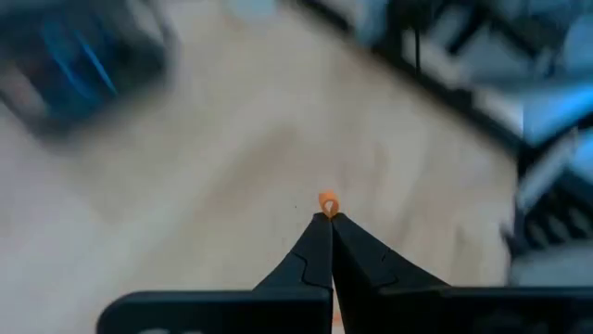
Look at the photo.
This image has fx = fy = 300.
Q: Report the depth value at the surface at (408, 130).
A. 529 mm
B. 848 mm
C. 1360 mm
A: A. 529 mm
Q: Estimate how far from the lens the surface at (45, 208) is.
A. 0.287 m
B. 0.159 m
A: A. 0.287 m
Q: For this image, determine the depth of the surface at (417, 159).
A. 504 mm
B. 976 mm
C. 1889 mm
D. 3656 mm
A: A. 504 mm
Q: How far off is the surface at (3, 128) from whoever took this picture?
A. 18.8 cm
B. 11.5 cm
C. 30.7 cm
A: C. 30.7 cm
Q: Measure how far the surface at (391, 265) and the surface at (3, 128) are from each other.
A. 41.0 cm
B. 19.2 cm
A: A. 41.0 cm
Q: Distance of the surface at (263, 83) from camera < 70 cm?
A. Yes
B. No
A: A. Yes
